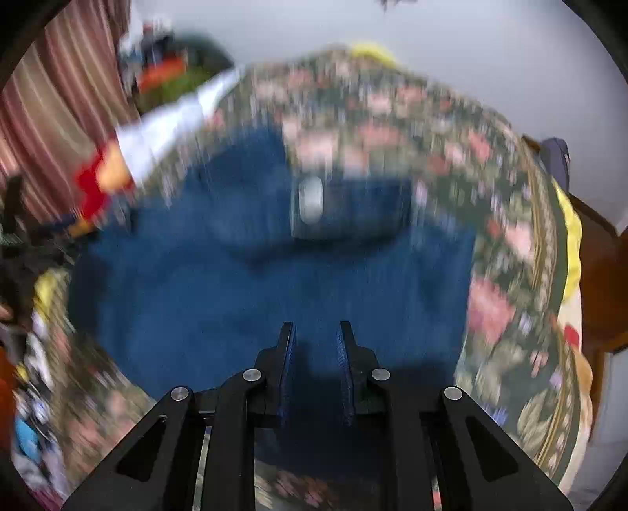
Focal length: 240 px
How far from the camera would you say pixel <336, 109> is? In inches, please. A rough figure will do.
16in
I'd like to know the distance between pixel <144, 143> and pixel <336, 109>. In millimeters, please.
477mm
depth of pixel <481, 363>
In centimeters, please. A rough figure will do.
14cm
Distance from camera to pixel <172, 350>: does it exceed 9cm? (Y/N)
Y
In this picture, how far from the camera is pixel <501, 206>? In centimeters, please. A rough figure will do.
23cm
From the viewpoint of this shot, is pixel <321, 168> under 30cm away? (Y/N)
Y
